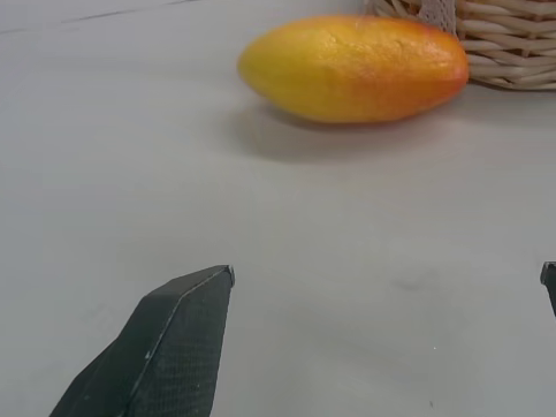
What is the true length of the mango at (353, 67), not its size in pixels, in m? 0.112 m
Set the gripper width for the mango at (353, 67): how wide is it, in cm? 4.9 cm
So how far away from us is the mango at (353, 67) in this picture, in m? 0.205 m
